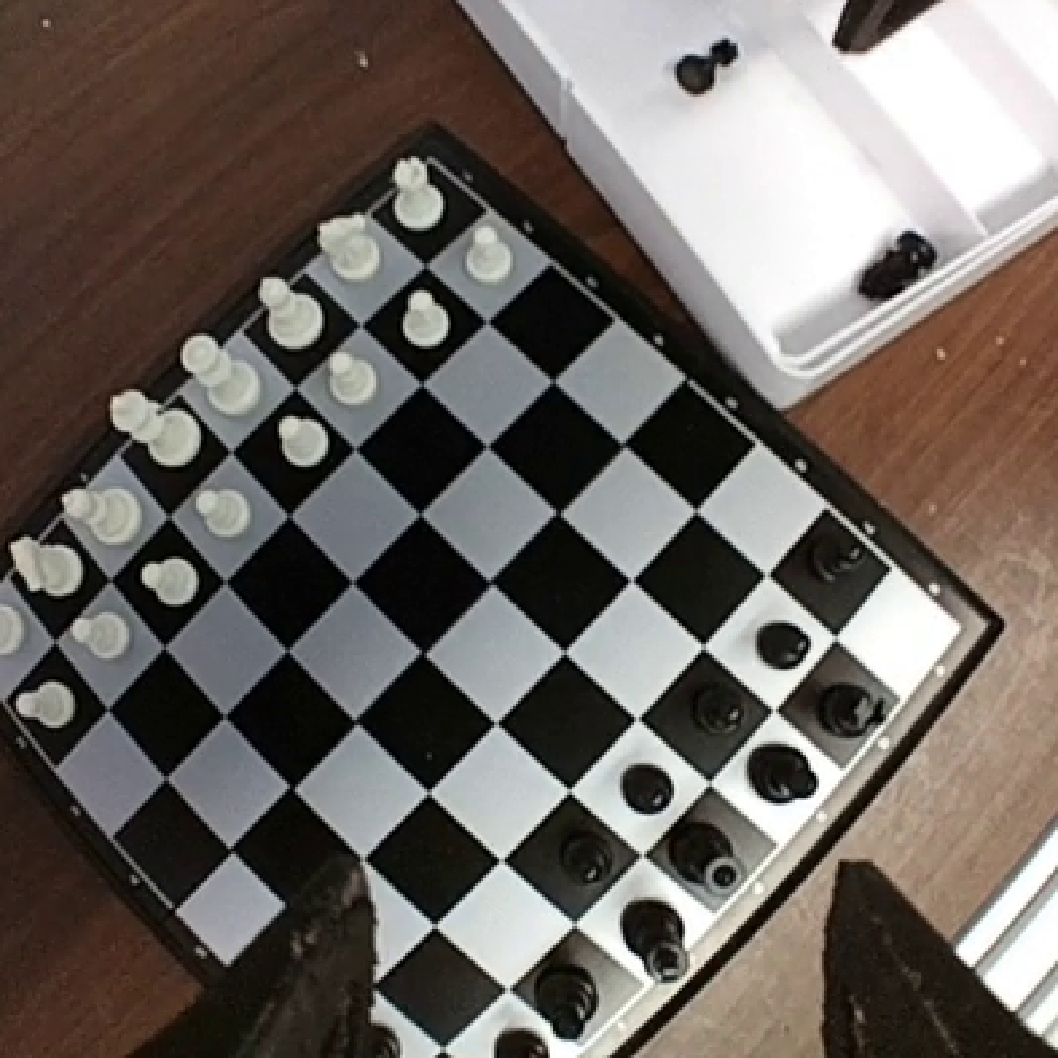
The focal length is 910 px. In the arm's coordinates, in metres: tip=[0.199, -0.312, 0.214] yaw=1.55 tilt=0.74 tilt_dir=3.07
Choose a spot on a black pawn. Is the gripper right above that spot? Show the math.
Black pawn: pixel (780, 774)
Where the gripper would land: (572, 792)
Error right in the image ~ 0.064 m
Error up in the image ~ 0.004 m
Image right, in the arm's axes = (cos(yaw), sin(yaw)) = (cos(1.55), sin(1.55)) = (0.021, 1.000)
Image up, in the arm's axes = (-sin(yaw), cos(yaw)) = (-1.000, 0.021)
Move = error right * image right + error up * image up = 0.064 * (0.021, 1.000) + 0.004 * (-1.000, 0.021) = (-0.003, 0.064) m
Target = tip + move = (0.199, -0.312) + (-0.003, 0.064) = (0.196, -0.248) m
Length of the move = sqrt((-0.003)**2 + 0.064**2) = 0.064 m
Lined up (within 0.02 m)? 0.064 >= 0.02, so no
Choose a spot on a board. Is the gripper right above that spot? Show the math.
Board: pixel (506, 602)
Where the gripper would land: (572, 792)
Error right in the image ~ -0.022 m
Error up in the image ~ 0.060 m
Image right, in the arm's axes = (cos(yaw), sin(yaw)) = (cos(1.55), sin(1.55)) = (0.021, 1.000)
Image up, in the arm's axes = (-sin(yaw), cos(yaw)) = (-1.000, 0.021)
Move = error right * image right + error up * image up = -0.022 * (0.021, 1.000) + 0.060 * (-1.000, 0.021) = (-0.060, -0.021) m
Target = tip + move = (0.199, -0.312) + (-0.060, -0.021) = (0.139, -0.333) m
Length of the move = sqrt((-0.060)**2 + (-0.021)**2) = 0.064 m
Lined up (within 0.02 m)? 0.064 >= 0.02, so no
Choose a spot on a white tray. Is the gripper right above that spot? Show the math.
White tray: pixel (1019, 98)
Where the gripper would land: (572, 792)
Error right in the image ~ 0.191 m
Error up in the image ~ 0.275 m
Image right, in the arm's axes = (cos(yaw), sin(yaw)) = (cos(1.55), sin(1.55)) = (0.021, 1.000)
Image up, in the arm's axes = (-sin(yaw), cos(yaw)) = (-1.000, 0.021)
Move = error right * image right + error up * image up = 0.191 * (0.021, 1.000) + 0.275 * (-1.000, 0.021) = (-0.271, 0.197) m
Target = tip + move = (0.199, -0.312) + (-0.271, 0.197) = (-0.072, -0.115) m
Length of the move = sqrt((-0.271)**2 + 0.197**2) = 0.335 m
Lined up (within 0.02 m)? 0.335 >= 0.02, so no
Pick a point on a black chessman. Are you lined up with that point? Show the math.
Black chessman: pixel (651, 922)
Where the gripper would land: (572, 792)
Error right in the image ~ 0.025 m
Error up in the image ~ -0.042 m
Image right, in the arm's axes = (cos(yaw), sin(yaw)) = (cos(1.55), sin(1.55)) = (0.021, 1.000)
Image up, in the arm's axes = (-sin(yaw), cos(yaw)) = (-1.000, 0.021)
Move = error right * image right + error up * image up = 0.025 * (0.021, 1.000) + (-0.042) * (-1.000, 0.021) = (0.043, 0.024) m
Target = tip + move = (0.199, -0.312) + (0.043, 0.024) = (0.242, -0.288) m
Length of the move = sqrt(0.043**2 + 0.024**2) = 0.049 m
Lined up (within 0.02 m)? 0.049 >= 0.02, so no
